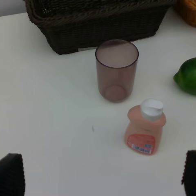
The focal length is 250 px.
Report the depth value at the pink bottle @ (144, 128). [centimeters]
33.3 cm
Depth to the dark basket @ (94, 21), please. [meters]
0.475 m
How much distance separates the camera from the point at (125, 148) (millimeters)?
402 mm
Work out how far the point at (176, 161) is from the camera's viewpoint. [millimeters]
386 mm
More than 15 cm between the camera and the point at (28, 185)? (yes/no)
yes
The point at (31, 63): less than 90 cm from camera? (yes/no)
yes
